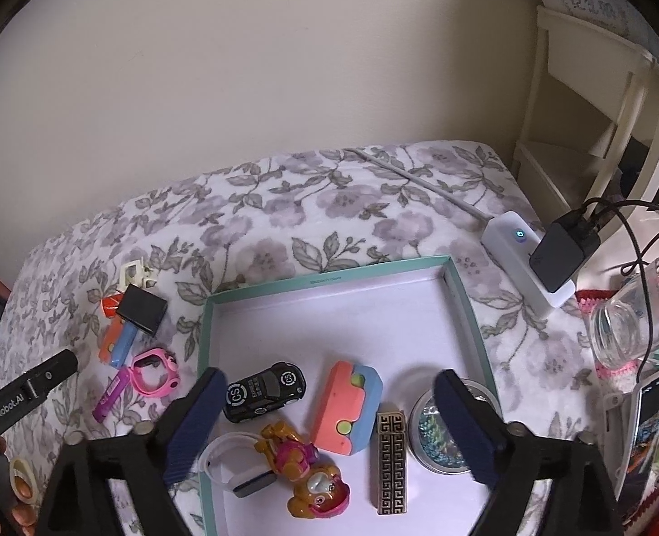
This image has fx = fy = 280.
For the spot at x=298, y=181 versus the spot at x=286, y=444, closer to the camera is the spot at x=286, y=444.
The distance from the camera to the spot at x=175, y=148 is 396 millimetres.
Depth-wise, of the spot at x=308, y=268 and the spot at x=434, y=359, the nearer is the spot at x=434, y=359.
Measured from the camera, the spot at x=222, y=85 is 330 millimetres away.
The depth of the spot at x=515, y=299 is 228 millimetres.
